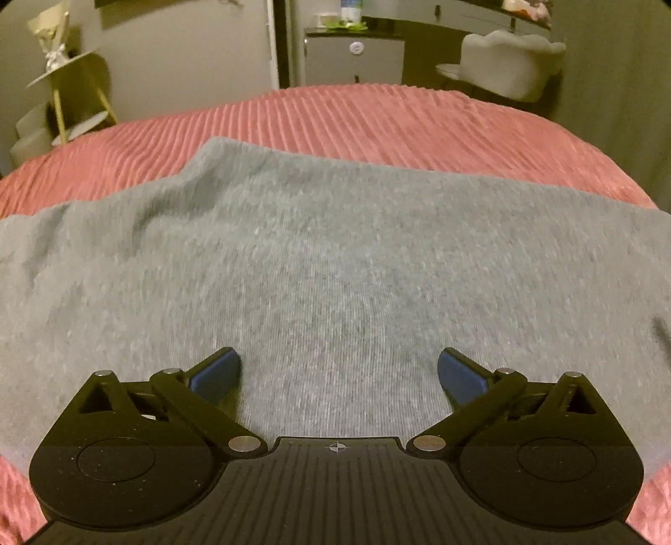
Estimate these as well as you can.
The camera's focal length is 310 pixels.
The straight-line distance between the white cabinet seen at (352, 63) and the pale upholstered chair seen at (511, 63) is 25.9 inches.
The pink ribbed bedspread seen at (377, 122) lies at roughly 13.0 inches from the camera.
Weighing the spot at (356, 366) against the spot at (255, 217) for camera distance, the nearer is the spot at (356, 366).
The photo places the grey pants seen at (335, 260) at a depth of 6.8 inches.
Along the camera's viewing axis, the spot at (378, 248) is 7.2 inches out.
